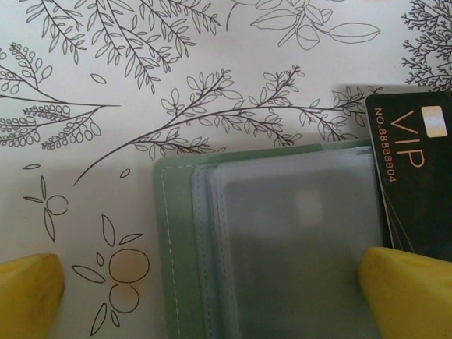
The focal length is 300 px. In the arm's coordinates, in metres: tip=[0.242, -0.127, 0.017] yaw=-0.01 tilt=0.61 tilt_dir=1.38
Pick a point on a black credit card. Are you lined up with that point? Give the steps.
Black credit card: pixel (409, 124)
Spot straight below the gripper: (211, 263)
Gap right in the picture: about 0.067 m
Gap up in the picture: about 0.043 m
Picture right, in the arm's axes = (cos(yaw), sin(yaw)) = (cos(-0.01), sin(-0.01)) = (1.000, -0.010)
Picture up, in the arm's axes = (-sin(yaw), cos(yaw)) = (0.010, 1.000)
Move = gap right * picture right + gap up * picture up = 0.067 * (1.000, -0.010) + 0.043 * (0.010, 1.000) = (0.067, 0.042) m
Target = tip + move = (0.242, -0.127) + (0.067, 0.042) = (0.309, -0.085) m
Distance to move = sqrt(0.067^2 + 0.042^2) = 0.079 m
Lined up (within 0.02 m)? 0.079 >= 0.02, so no
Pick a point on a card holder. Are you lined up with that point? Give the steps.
Card holder: pixel (286, 224)
Spot straight below the gripper: (211, 263)
Gap right in the picture: about 0.023 m
Gap up in the picture: about 0.011 m
Picture right, in the arm's axes = (cos(yaw), sin(yaw)) = (cos(-0.01), sin(-0.01)) = (1.000, -0.010)
Picture up, in the arm's axes = (-sin(yaw), cos(yaw)) = (0.010, 1.000)
Move = gap right * picture right + gap up * picture up = 0.023 * (1.000, -0.010) + 0.011 * (0.010, 1.000) = (0.023, 0.011) m
Target = tip + move = (0.242, -0.127) + (0.023, 0.011) = (0.265, -0.116) m
Distance to move = sqrt(0.023^2 + 0.011^2) = 0.025 m
Lined up (within 0.02 m)? 0.025 >= 0.02, so no
